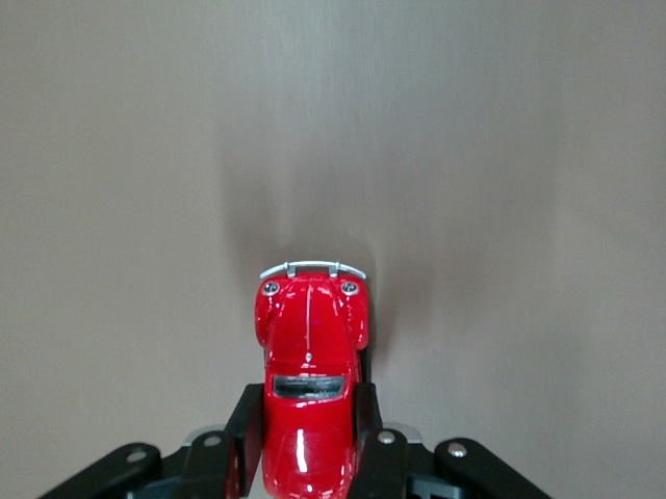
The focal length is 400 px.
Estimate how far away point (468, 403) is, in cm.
17.0
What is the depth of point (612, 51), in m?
0.145
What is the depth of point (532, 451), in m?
0.170
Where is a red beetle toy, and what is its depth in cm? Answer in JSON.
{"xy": [310, 311], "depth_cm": 14.2}
